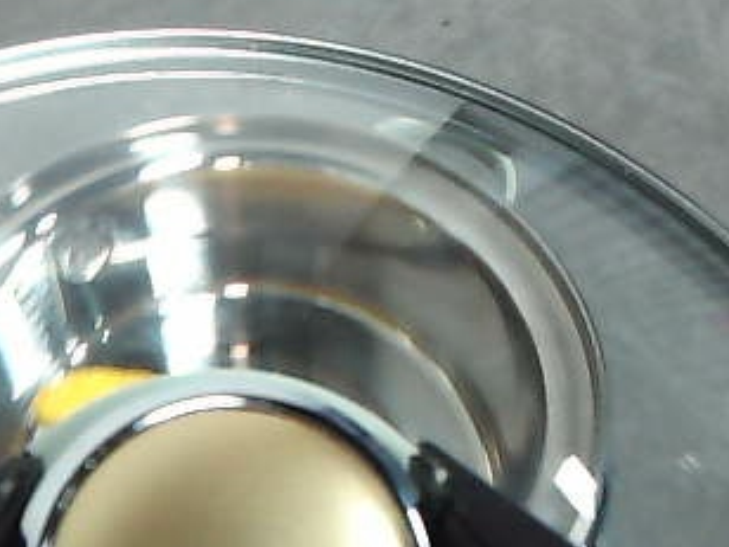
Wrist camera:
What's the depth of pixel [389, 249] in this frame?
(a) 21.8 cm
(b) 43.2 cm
a
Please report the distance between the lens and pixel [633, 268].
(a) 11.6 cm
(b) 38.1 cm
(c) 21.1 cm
c
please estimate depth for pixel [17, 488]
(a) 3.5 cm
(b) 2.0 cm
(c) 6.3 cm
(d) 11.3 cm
d
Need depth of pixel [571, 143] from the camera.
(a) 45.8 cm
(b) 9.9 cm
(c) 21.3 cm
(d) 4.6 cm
c
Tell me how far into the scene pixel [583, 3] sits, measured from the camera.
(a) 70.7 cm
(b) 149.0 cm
a
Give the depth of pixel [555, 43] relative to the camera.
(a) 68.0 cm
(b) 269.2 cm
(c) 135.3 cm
a
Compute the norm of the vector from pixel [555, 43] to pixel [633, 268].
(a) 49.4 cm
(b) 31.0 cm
a
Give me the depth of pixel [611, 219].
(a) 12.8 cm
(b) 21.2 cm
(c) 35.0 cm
b
